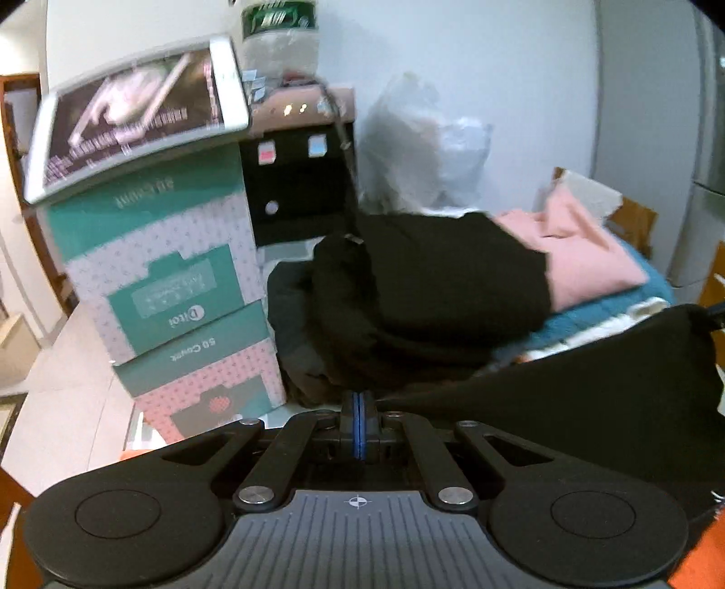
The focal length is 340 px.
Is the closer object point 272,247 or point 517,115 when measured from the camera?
point 272,247

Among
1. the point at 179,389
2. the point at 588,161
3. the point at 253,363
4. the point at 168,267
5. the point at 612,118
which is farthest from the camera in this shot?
the point at 588,161

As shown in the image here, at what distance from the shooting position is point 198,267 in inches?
10.12

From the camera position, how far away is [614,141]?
3.003 ft

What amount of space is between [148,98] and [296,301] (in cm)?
28.7

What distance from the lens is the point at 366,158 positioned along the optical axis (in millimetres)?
848

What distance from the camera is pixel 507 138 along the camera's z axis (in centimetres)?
94.0

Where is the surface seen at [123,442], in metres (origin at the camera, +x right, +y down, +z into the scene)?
(-0.303, 0.166, 0.332)

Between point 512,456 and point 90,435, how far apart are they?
20.07 inches

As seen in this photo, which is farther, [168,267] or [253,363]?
[253,363]

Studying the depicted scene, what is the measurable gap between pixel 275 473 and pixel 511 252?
359 millimetres

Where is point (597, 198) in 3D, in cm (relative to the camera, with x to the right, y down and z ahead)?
(76.4, -36.7, 85.6)

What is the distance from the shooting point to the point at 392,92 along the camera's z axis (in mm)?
717

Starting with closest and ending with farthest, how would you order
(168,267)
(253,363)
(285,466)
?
1. (285,466)
2. (168,267)
3. (253,363)

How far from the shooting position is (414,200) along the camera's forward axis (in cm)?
70.3

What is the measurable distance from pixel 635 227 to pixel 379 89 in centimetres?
82.8

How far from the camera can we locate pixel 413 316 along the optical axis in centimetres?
28.8

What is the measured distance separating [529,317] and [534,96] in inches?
39.54

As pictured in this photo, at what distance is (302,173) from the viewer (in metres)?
0.696

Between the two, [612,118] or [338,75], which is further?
[612,118]

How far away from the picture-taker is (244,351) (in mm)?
324

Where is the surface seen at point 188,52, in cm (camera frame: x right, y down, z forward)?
(-16.2, -24.4, 21.7)

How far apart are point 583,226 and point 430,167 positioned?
0.323 metres
